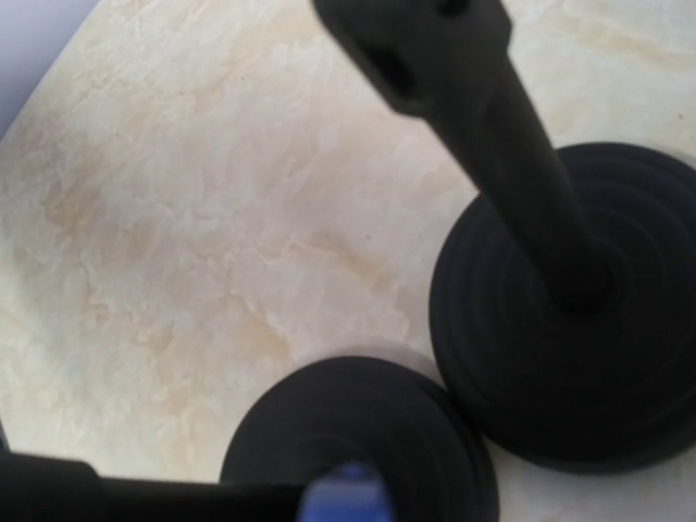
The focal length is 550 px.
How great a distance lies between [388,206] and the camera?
0.24 meters

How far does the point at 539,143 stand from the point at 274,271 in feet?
0.55

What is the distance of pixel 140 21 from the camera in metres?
0.43

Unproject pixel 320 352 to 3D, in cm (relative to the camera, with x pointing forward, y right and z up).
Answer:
(23.0, -0.9, -3.8)

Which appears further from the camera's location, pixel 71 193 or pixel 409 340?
pixel 71 193

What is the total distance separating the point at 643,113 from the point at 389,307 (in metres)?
0.12

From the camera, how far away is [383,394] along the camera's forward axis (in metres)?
0.19

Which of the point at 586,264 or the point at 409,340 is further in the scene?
the point at 409,340

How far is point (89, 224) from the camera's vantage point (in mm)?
358

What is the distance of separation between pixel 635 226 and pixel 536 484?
9.0 centimetres

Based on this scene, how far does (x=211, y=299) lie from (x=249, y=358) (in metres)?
0.04

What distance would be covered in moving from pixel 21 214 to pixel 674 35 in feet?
1.53

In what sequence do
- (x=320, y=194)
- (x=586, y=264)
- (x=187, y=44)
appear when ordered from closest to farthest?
(x=586, y=264) < (x=320, y=194) < (x=187, y=44)

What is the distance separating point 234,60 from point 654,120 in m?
0.25

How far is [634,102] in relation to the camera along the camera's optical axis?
0.643ft

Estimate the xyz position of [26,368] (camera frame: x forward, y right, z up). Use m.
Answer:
(0.343, -0.214, -0.072)

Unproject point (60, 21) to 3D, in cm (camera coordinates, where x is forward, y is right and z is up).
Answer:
(53.2, -30.5, 25.9)

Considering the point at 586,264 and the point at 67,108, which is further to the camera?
the point at 67,108

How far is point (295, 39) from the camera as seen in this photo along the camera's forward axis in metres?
0.31

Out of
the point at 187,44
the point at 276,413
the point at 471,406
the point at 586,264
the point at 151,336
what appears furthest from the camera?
the point at 187,44

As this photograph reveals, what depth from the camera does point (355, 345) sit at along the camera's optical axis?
0.730 feet

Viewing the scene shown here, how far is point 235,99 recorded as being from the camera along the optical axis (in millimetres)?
321

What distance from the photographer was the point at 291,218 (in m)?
0.26
